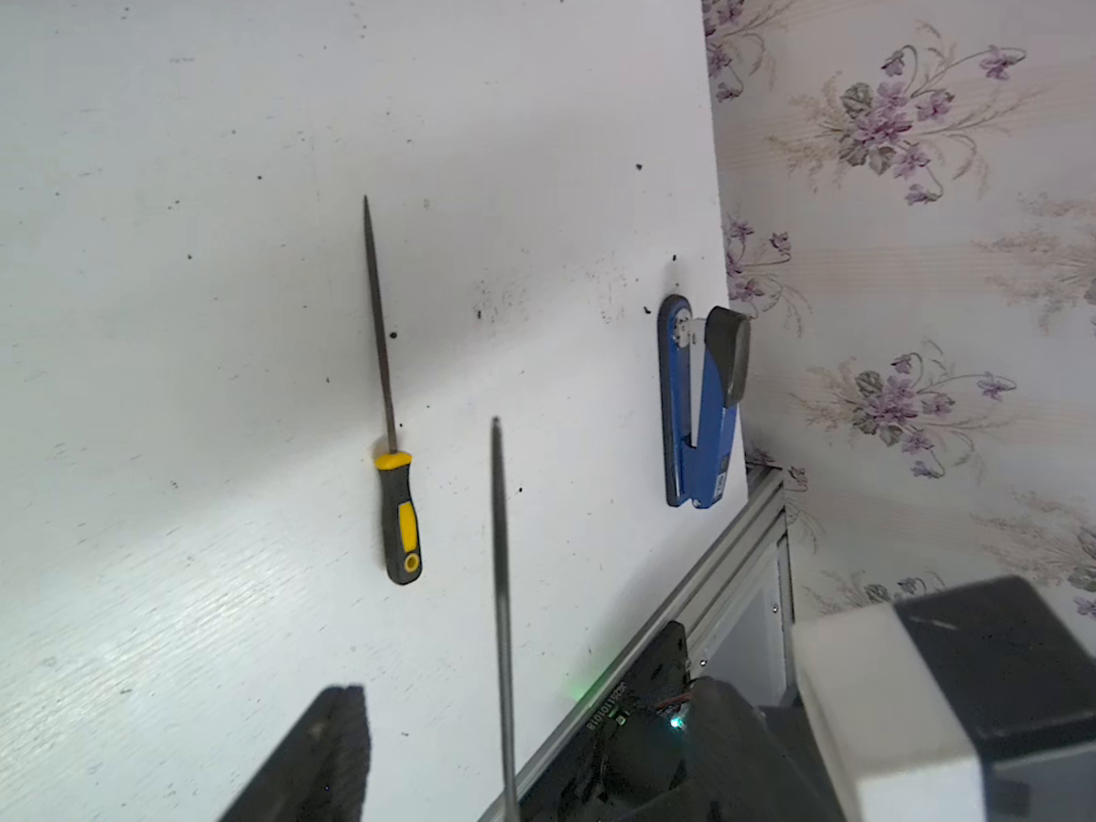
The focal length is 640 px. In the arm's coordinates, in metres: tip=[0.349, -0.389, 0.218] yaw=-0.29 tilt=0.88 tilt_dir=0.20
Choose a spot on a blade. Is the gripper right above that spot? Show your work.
Blade: pixel (364, 197)
Going straight down, the gripper lands at: (124, 463)
Gap right in the picture: about 0.102 m
Gap up in the picture: about 0.098 m
Picture right, in the arm's axes = (cos(yaw), sin(yaw)) = (cos(-0.29), sin(-0.29)) = (0.958, -0.286)
Picture up, in the arm's axes = (-sin(yaw), cos(yaw)) = (0.286, 0.958)
Move = gap right * picture right + gap up * picture up = 0.102 * (0.958, -0.286) + 0.098 * (0.286, 0.958) = (0.126, 0.065) m
New position = tip + move = (0.349, -0.389) + (0.126, 0.065) = (0.475, -0.324) m
Length of the move = sqrt(0.126^2 + 0.065^2) = 0.142 m
Lined up (within 0.02 m)? 0.142 >= 0.02, so no
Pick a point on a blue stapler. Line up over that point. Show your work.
Blue stapler: pixel (699, 449)
Going straight down, the gripper lands at: (124, 463)
Gap right in the picture: about 0.376 m
Gap up in the picture: about -0.058 m (measured parallel to the ground, though from here the point appears above the landing spot)
Picture right, in the arm's axes = (cos(yaw), sin(yaw)) = (cos(-0.29), sin(-0.29)) = (0.958, -0.286)
Picture up, in the arm's axes = (-sin(yaw), cos(yaw)) = (0.286, 0.958)
Move = gap right * picture right + gap up * picture up = 0.376 * (0.958, -0.286) + (-0.058) * (0.286, 0.958) = (0.344, -0.163) m
New position = tip + move = (0.349, -0.389) + (0.344, -0.163) = (0.693, -0.552) m
Length of the move = sqrt(0.344^2 + (-0.163)^2) = 0.381 m
Already lined up (within 0.02 m)? 0.381 >= 0.02, so no
